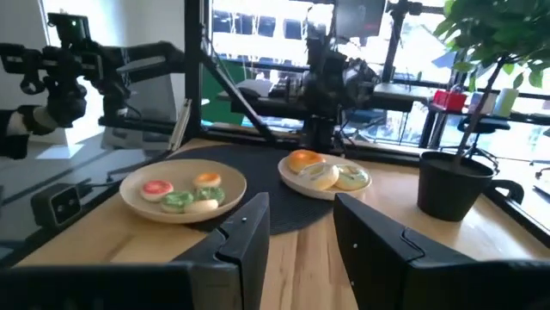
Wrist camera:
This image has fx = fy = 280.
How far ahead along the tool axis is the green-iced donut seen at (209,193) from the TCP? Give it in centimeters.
30.8 cm.

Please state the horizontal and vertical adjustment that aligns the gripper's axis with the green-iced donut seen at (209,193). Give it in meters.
0.125 m to the left, 0.160 m down.

